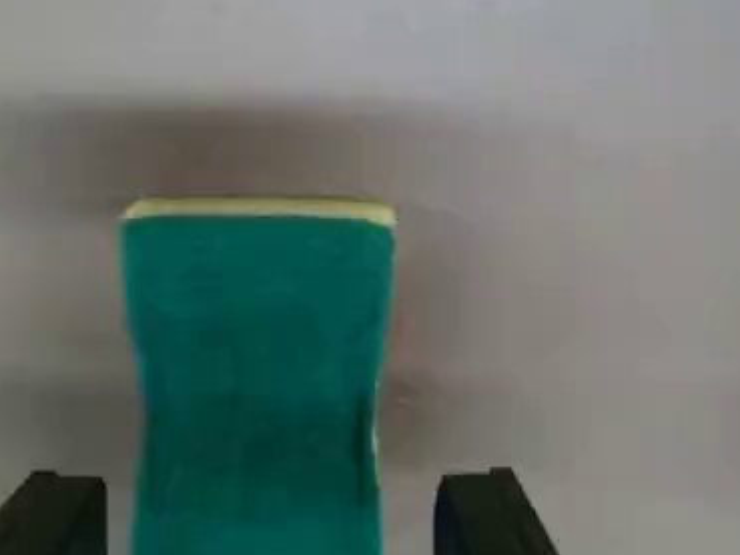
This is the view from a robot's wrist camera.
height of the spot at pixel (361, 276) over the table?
Its height is 3.0 centimetres.
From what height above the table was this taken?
It's 21.4 centimetres up.
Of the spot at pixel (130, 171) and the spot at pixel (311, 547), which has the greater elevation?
The spot at pixel (311, 547) is higher.
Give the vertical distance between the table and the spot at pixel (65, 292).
It's 0.0 centimetres up.
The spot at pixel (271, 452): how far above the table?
It's 2.9 centimetres up.
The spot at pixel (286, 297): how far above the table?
It's 2.9 centimetres up.
